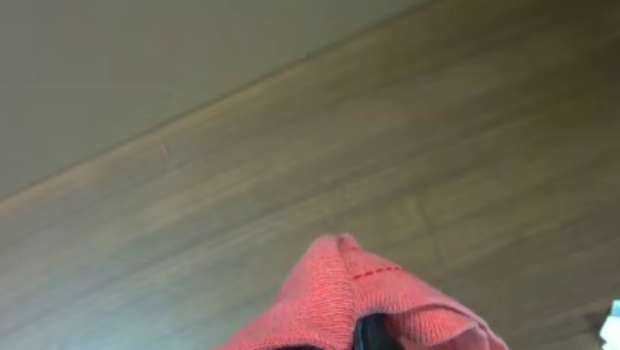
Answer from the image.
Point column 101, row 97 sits 69.7 cm from the camera.
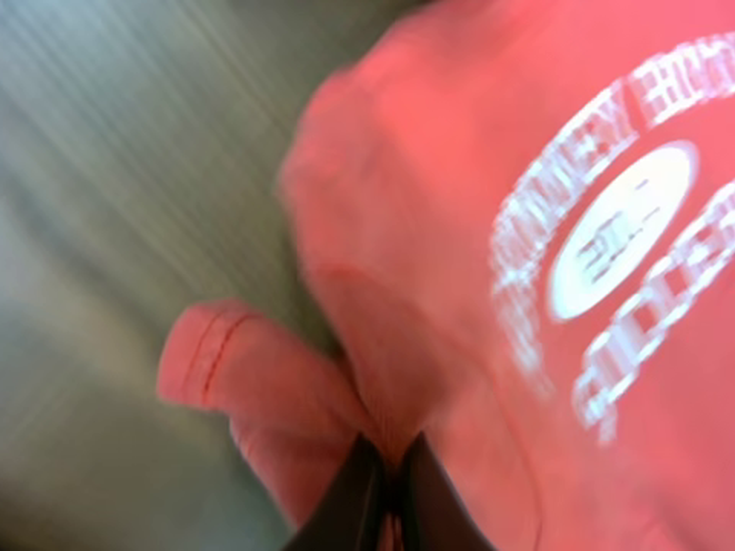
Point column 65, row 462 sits 22.9 cm from the camera.
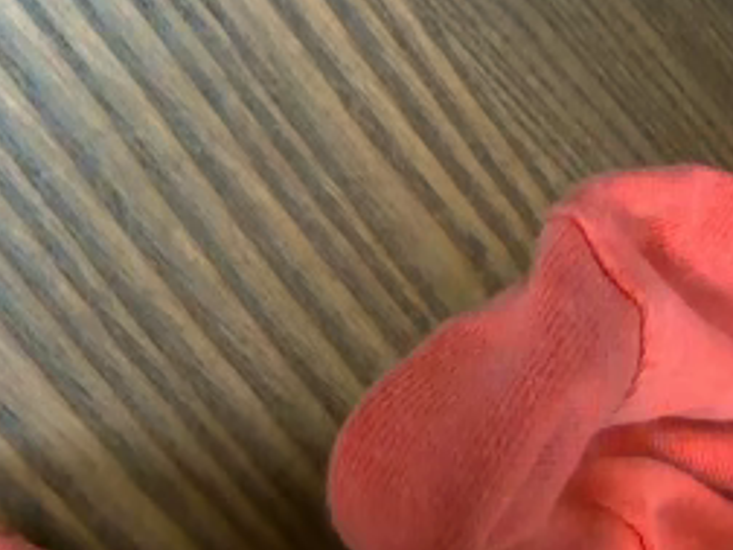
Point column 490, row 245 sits 15.9 cm from the camera.
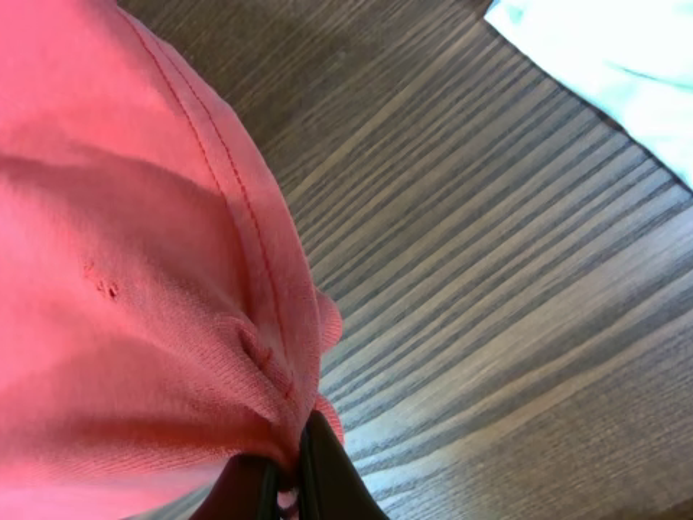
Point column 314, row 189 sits 20.0 cm from the camera.
